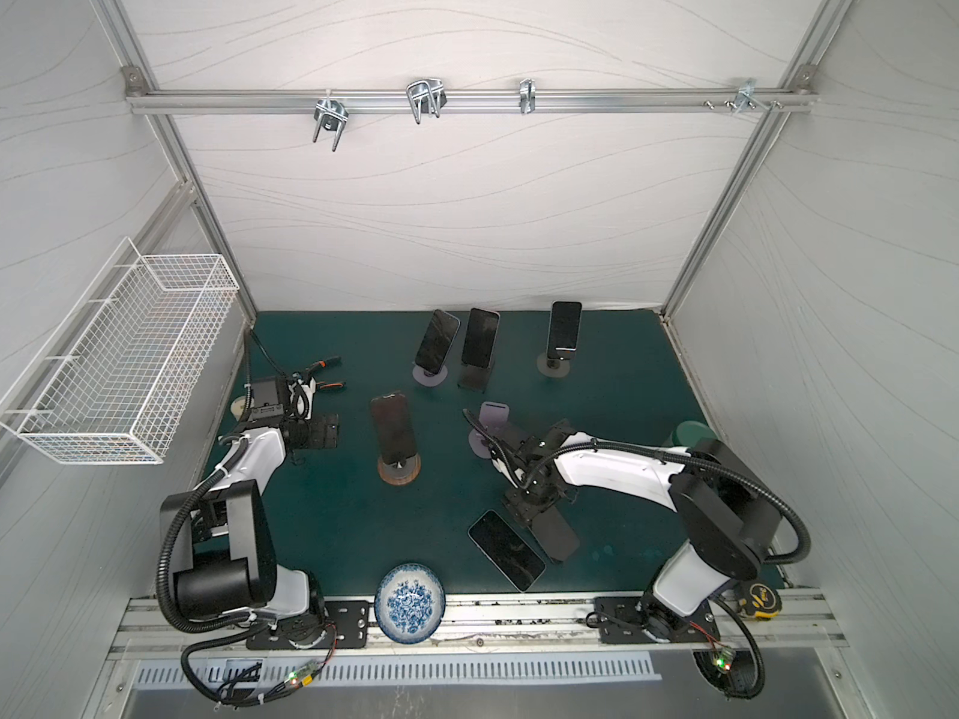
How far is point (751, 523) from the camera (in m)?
0.471
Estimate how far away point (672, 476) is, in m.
0.494
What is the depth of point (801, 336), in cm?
82.5
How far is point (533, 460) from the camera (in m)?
0.652
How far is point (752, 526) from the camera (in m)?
0.469
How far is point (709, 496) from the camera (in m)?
0.464
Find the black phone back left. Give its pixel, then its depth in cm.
(442, 331), 101.3 cm
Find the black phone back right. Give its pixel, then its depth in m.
(563, 330), 1.020 m
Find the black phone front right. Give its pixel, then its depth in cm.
(488, 530), 84.9 cm
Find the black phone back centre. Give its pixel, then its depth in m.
(479, 342), 1.040 m
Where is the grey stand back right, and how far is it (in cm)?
(551, 367), 112.9 cm
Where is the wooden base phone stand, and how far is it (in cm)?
(403, 473), 93.0 cm
